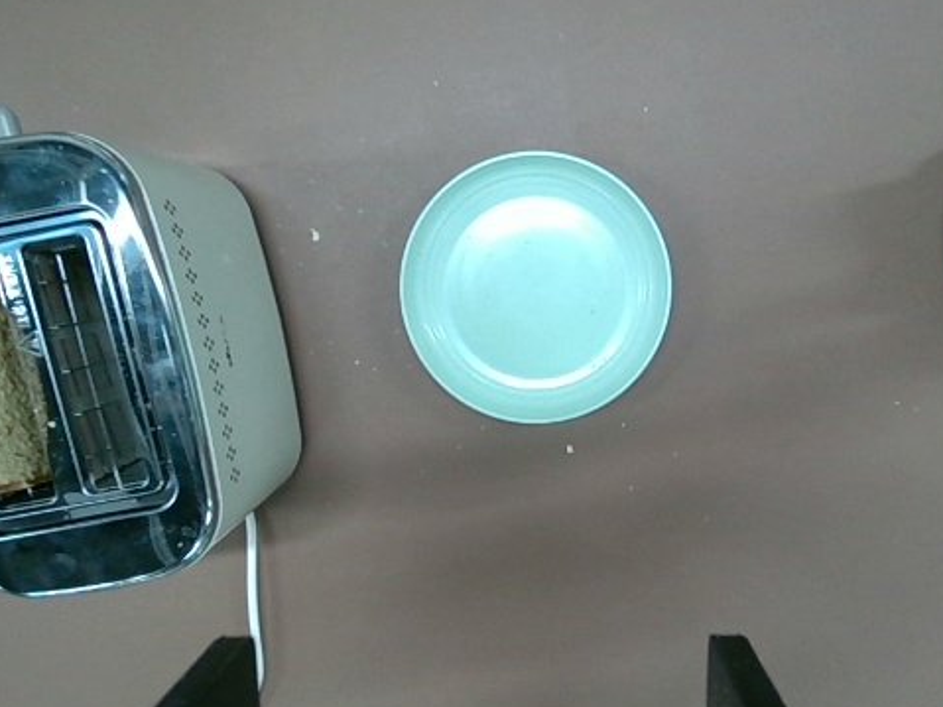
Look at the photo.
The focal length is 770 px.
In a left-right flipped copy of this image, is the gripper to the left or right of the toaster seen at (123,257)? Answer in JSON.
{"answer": "left"}
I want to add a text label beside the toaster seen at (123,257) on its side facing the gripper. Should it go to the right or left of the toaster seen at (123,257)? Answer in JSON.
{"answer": "right"}
